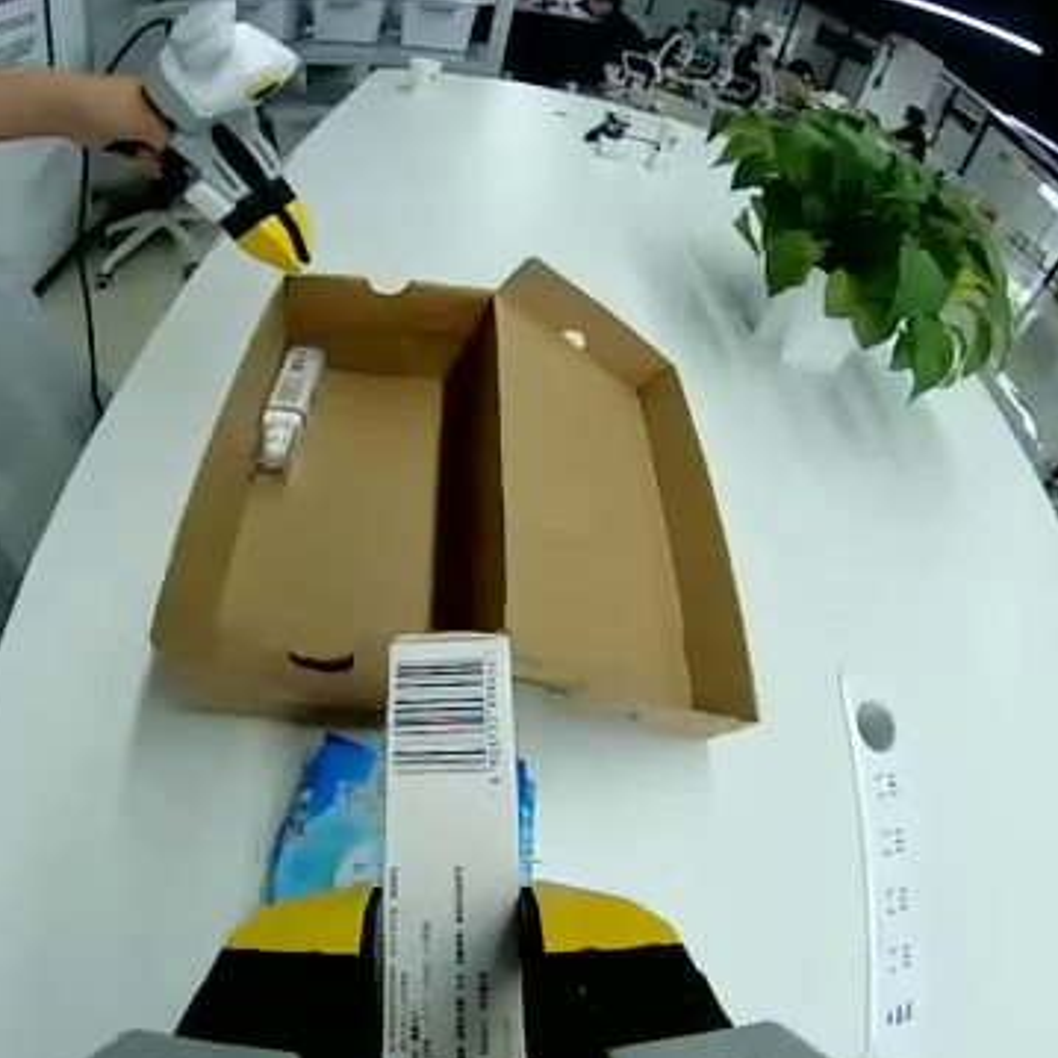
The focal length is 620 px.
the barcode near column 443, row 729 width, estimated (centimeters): 2.3
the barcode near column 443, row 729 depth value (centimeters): 13.3
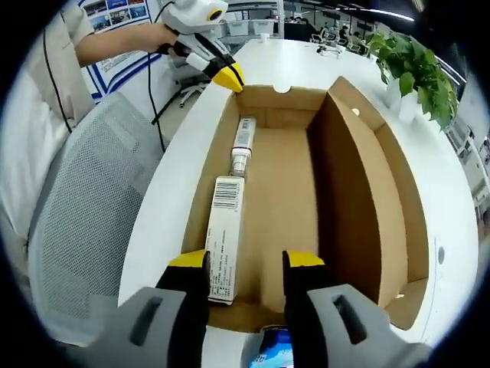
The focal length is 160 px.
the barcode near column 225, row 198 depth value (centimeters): 14.9
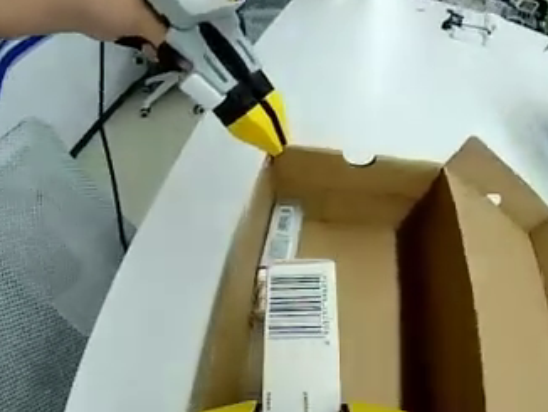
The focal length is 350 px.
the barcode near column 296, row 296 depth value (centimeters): 13.7
